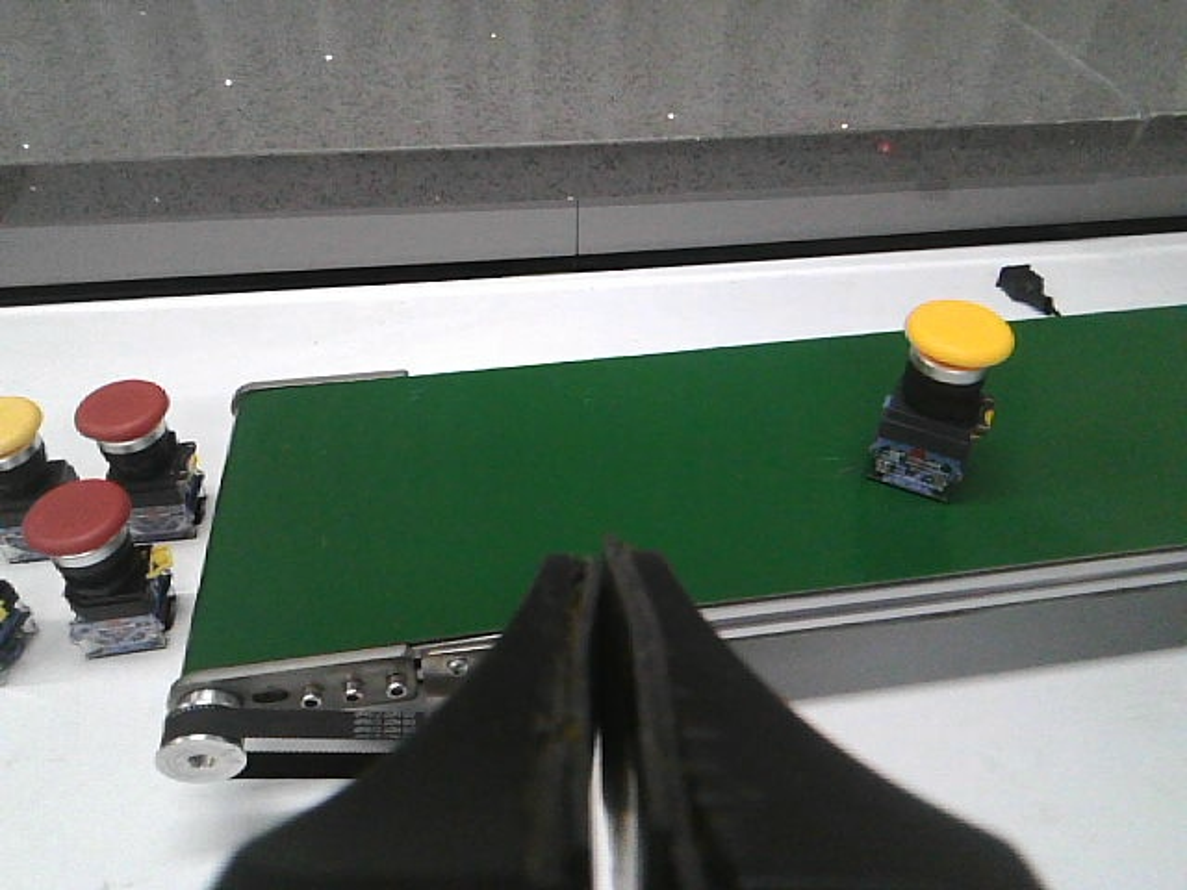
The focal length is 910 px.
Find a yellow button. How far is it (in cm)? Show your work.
Position in the image: (954, 332)
Edges: (907, 334), (1011, 334)
Apparent size = 1011 − 907 = 104 px
Physical size ≈ 3.7 cm
Depth = focal length × physical size ÷ apparent size = 910 × 3.7 ÷ 104 = 32.4 cm
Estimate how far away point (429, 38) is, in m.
0.686
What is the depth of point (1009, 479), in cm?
38.1
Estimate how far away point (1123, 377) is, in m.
0.431
